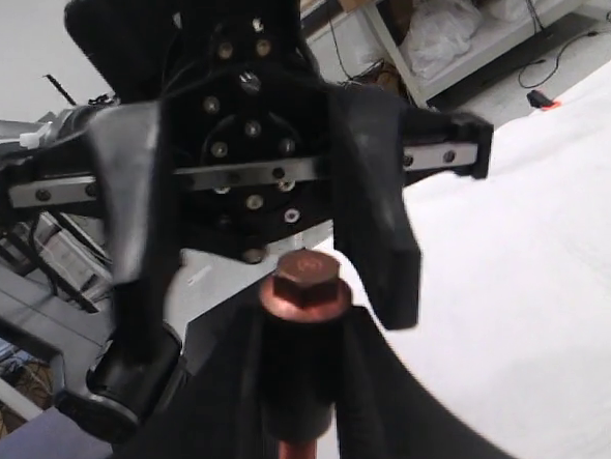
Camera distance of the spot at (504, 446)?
approx. 37 cm
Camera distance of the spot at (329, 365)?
approx. 11 cm
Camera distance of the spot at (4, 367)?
approx. 276 cm
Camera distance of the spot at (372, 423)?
approx. 8 cm
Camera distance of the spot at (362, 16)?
approx. 233 cm
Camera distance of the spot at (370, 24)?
approx. 226 cm
